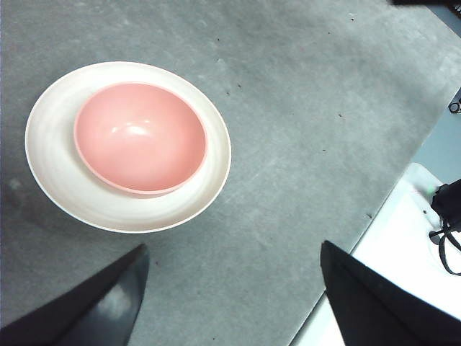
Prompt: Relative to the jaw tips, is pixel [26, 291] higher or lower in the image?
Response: lower

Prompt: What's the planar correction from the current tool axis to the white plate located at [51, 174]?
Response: left 15.7 cm, then down 2.7 cm

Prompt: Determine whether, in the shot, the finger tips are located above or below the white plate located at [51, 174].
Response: below

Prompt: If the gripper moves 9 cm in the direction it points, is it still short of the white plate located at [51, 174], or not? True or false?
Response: true

